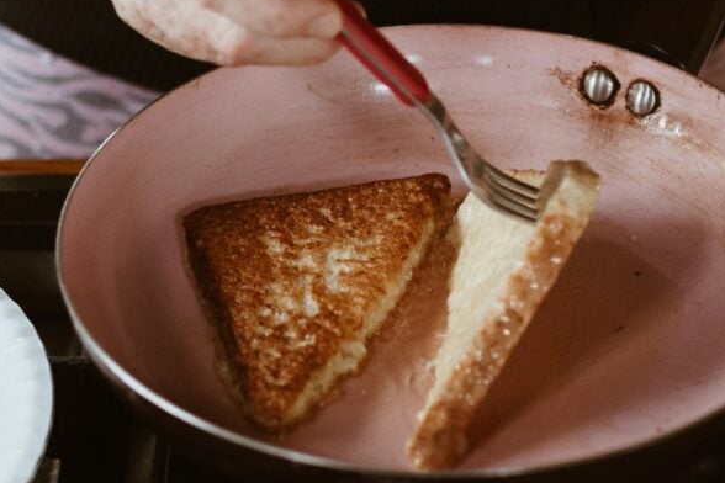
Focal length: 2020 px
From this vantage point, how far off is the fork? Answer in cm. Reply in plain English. 69.4 cm.
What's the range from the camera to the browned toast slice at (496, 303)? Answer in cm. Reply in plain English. 67.3 cm, roughly.
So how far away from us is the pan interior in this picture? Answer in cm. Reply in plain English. Looks like 74.5 cm.
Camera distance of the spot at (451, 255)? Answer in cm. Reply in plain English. I'd say 77.6 cm.
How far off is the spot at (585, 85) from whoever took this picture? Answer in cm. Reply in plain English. It's roughly 79.6 cm from the lens.
